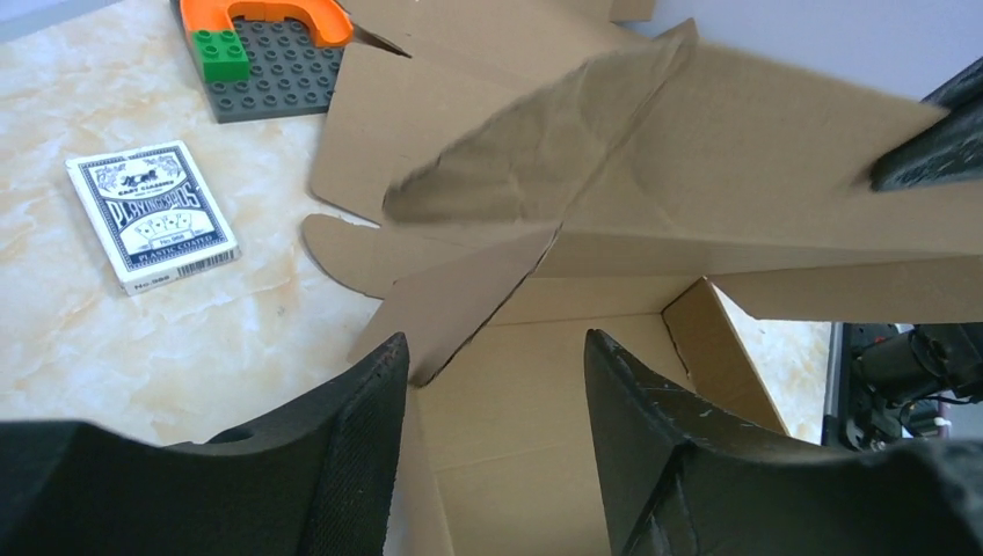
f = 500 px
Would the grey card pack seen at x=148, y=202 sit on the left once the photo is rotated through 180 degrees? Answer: no
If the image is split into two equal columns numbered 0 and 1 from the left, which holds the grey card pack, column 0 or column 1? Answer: column 0
